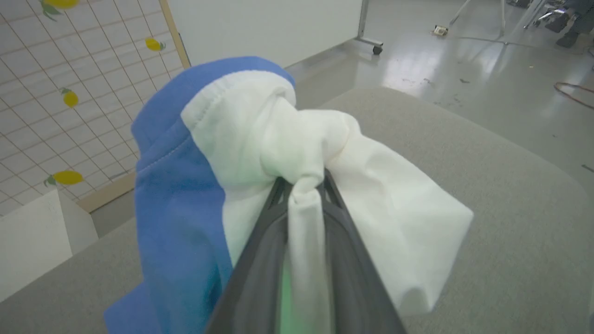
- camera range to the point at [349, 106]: 431 millimetres
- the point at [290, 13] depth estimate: 1029 millimetres
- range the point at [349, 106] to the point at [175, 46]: 551 millimetres
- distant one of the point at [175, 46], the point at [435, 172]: The point at [175, 46]
